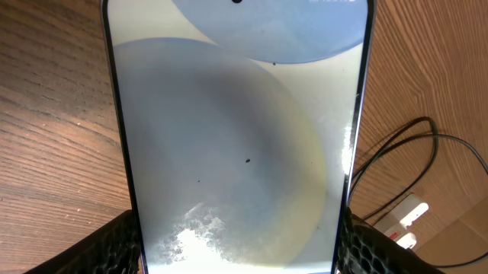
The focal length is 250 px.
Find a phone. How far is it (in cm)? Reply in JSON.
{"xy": [238, 71], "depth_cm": 7.0}
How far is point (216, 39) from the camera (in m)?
0.067
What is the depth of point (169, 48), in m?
0.068
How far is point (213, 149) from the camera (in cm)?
7.7
